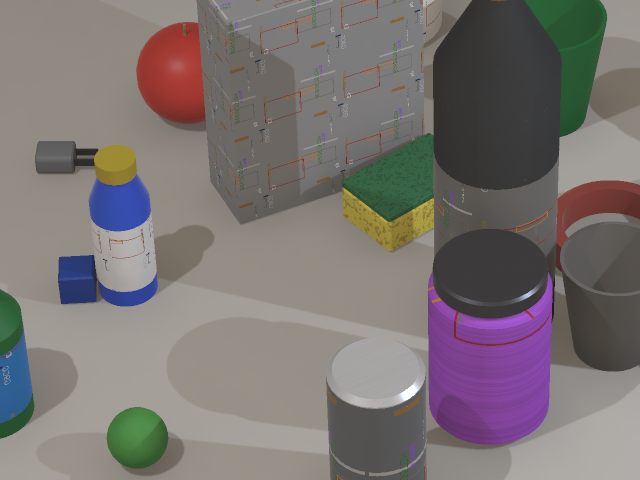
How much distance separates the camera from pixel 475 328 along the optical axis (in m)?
1.88

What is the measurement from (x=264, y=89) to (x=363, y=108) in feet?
0.31

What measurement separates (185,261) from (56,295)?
10.2 cm

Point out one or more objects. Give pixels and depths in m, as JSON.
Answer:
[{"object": "jar", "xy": [489, 336], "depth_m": 1.879}, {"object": "sponge", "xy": [394, 195], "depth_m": 2.104}]

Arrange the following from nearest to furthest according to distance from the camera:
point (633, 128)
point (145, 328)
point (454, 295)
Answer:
1. point (454, 295)
2. point (145, 328)
3. point (633, 128)

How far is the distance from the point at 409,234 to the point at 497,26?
29.2 centimetres

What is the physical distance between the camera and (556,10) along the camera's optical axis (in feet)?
7.24

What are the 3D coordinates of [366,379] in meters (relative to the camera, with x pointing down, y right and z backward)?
(0.092, 0.031, -1.835)

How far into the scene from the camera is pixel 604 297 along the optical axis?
6.382 ft

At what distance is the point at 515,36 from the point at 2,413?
17.67 inches

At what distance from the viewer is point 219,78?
2070mm

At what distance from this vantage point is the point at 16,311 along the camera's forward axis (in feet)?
6.36

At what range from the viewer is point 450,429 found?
1954 millimetres

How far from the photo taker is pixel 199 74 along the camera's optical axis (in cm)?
218.2

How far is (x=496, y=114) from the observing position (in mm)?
1879

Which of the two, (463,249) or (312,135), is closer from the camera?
(463,249)

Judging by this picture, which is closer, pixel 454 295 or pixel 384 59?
pixel 454 295

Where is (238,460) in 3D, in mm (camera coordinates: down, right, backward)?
(154, -57, -1953)
